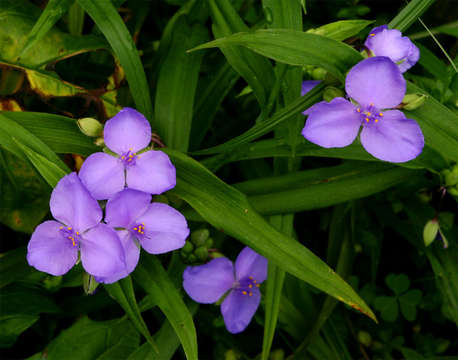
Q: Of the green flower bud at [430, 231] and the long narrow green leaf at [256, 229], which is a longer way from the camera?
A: The green flower bud
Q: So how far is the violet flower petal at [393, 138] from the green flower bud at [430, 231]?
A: 2.7 in
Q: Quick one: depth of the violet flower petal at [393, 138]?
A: 9.4 in
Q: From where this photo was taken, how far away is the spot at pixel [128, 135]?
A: 9.8 in
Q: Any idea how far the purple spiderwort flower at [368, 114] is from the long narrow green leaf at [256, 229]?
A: 2.2 in
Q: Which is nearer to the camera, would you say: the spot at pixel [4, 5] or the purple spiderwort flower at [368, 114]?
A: The purple spiderwort flower at [368, 114]
